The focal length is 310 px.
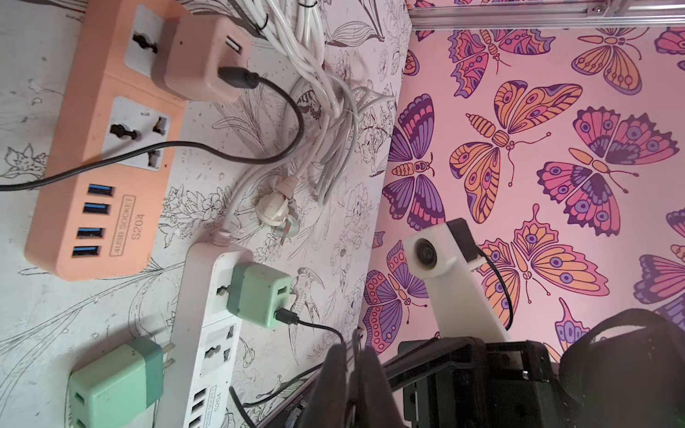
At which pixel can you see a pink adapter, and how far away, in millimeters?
(199, 58), 163 millimeters

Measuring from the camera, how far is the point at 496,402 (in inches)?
6.98

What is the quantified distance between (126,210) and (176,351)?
133 millimetres

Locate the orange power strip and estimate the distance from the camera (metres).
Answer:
(87,186), 0.167 metres

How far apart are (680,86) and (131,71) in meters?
0.831

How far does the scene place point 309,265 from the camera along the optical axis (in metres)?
0.465

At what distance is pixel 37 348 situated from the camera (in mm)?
191

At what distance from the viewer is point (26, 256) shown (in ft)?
0.575

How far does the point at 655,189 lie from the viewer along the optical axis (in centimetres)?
53.9

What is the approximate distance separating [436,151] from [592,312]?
426 millimetres

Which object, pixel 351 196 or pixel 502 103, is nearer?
pixel 351 196

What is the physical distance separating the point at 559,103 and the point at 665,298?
38.5cm

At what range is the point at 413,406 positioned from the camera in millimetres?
72

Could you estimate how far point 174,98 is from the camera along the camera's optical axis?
19.6 centimetres

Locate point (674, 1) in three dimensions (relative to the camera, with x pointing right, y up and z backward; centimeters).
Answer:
(59.8, 35.8, -50.0)

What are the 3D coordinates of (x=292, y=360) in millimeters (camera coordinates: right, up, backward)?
(-72, -199, -474)

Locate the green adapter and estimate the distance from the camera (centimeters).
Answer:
(256,292), 26.4 centimeters

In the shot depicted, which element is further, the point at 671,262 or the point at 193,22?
the point at 671,262

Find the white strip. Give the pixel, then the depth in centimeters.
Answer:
(202, 347), 26.4 centimeters

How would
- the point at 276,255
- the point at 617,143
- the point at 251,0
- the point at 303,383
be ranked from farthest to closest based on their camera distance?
the point at 617,143 > the point at 303,383 > the point at 276,255 > the point at 251,0

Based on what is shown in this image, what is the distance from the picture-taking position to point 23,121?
162 mm
